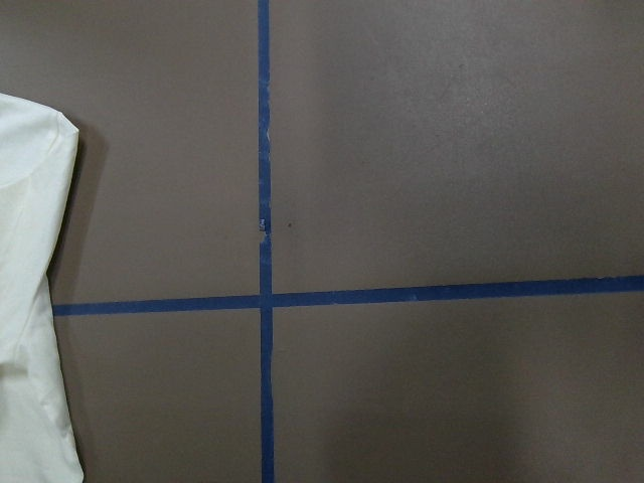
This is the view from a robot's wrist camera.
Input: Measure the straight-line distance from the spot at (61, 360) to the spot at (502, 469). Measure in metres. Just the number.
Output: 0.359
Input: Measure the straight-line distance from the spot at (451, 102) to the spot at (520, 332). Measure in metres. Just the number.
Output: 0.171
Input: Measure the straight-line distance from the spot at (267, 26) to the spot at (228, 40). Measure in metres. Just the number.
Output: 0.036
